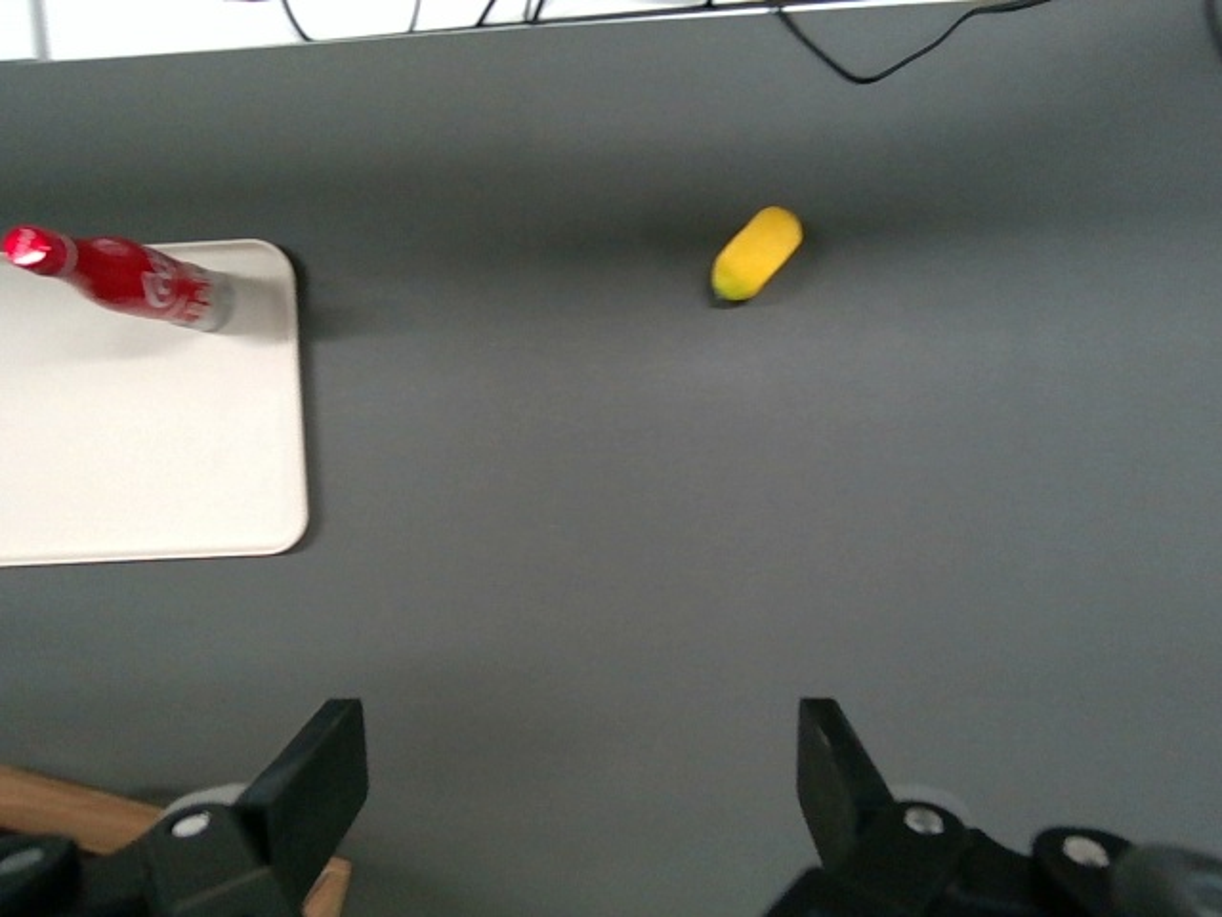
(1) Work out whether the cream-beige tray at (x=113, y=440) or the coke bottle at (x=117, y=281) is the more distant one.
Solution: the cream-beige tray
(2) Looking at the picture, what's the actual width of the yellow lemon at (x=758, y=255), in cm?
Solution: 4.4 cm
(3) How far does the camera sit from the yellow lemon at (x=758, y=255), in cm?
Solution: 57.4 cm
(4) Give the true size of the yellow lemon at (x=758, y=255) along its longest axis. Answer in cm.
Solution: 8.9 cm
